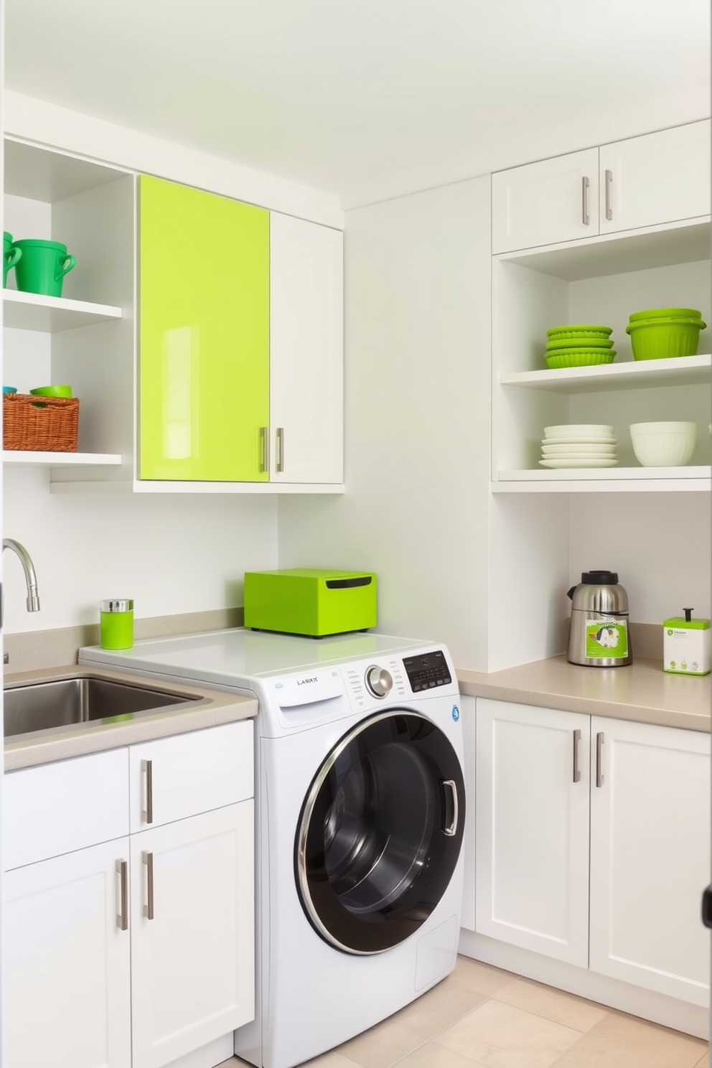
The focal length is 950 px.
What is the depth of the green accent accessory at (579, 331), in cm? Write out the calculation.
Edges: (546, 332), (612, 331)
True size ≈ 18.7 cm
Size in pixels = √((612 − 546)² + (332 − 331)²) = 66 px
Depth = focal length × true size / size in pixels = 950 × 18.7 / 66 = 269.2 cm
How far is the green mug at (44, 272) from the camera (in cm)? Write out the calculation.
Edges: (14, 266), (75, 266)
True size ≈ 14.9 cm
Size in pixels = 75 − 14 = 61 px
Depth = focal length × true size / size in pixels = 950 × 14.9 / 61 = 232.0 cm
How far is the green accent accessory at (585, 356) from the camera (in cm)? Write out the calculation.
Edges: (544, 359), (616, 352)
True size ≈ 20.2 cm
Size in pixels = √((616 − 544)² + (359 − 352)²) = 72 px
Depth = focal length × true size / size in pixels = 950 × 20.2 / 72 = 266.5 cm
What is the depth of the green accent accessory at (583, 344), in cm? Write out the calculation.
Edges: (545, 345), (613, 342)
True size ≈ 19.0 cm
Size in pixels = √((613 − 545)² + (345 − 342)²) = 68 px
Depth = focal length × true size / size in pixels = 950 × 19.0 / 68 = 265.4 cm
